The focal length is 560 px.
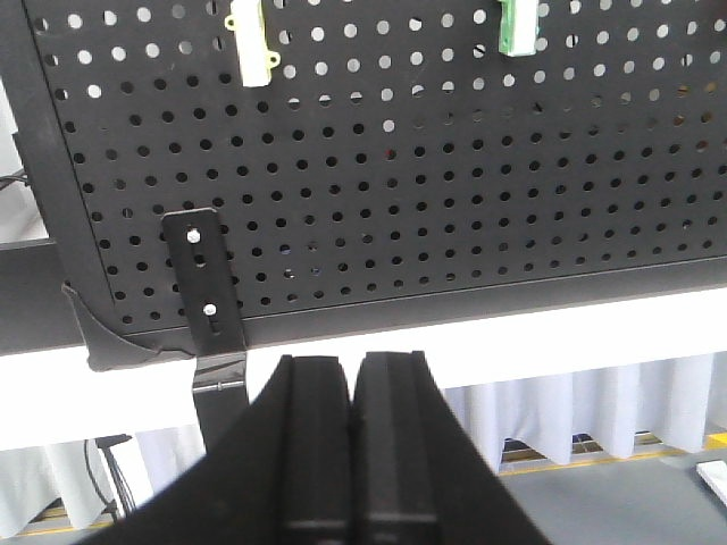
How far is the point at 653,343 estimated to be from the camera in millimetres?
350

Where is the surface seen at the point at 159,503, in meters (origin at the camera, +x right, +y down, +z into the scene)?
(-0.022, 0.029, 0.065)

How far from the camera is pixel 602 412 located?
1.316 metres

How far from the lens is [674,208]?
338 mm

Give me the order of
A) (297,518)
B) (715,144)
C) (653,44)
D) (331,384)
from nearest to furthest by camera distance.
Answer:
(297,518)
(331,384)
(653,44)
(715,144)

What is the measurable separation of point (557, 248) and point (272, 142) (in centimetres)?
18.1

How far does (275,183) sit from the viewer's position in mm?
311

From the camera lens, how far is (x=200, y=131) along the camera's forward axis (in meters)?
0.296

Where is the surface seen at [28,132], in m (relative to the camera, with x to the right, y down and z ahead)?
(-0.163, -0.059, 0.287)

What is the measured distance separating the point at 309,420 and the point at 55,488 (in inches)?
59.85

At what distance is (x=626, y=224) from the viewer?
1.111 feet

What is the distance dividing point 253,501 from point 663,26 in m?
0.321

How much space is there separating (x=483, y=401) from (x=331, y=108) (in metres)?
1.061

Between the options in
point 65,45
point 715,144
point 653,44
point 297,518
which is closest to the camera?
point 297,518

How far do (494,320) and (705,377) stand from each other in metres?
1.149

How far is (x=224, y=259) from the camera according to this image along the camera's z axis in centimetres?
32.4

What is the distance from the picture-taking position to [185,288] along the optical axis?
0.328 metres

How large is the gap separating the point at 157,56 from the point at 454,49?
0.492 feet

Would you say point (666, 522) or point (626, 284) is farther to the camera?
point (666, 522)

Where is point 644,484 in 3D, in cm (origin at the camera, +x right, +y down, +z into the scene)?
(66.3, 53.2, 127.4)

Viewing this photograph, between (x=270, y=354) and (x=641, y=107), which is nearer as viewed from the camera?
(x=641, y=107)

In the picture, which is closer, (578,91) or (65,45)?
(65,45)

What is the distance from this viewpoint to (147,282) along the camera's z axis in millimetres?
328
